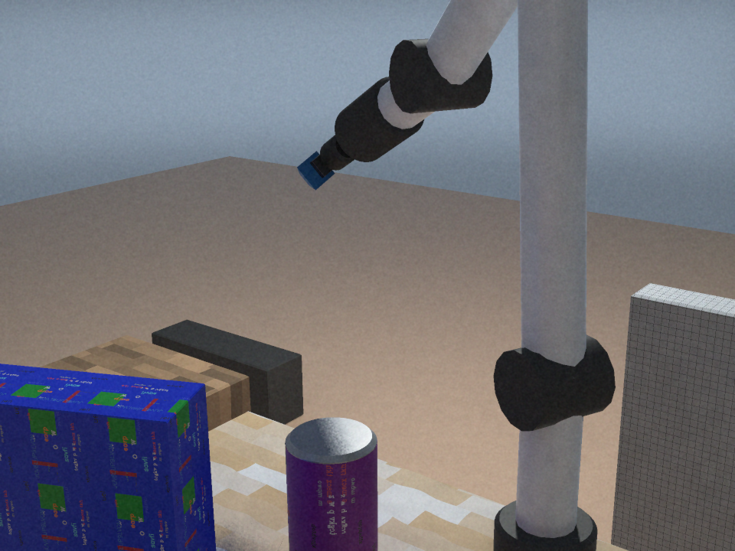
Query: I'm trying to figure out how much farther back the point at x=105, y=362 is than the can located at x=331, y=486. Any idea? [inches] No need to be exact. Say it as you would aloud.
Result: fifty-one inches
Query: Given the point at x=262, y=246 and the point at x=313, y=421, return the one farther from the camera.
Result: the point at x=262, y=246
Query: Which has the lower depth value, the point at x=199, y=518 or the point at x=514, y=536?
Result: the point at x=199, y=518
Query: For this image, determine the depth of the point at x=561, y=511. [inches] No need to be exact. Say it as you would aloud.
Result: thirty inches
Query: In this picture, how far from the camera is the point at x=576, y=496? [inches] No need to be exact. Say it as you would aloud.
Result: thirty inches
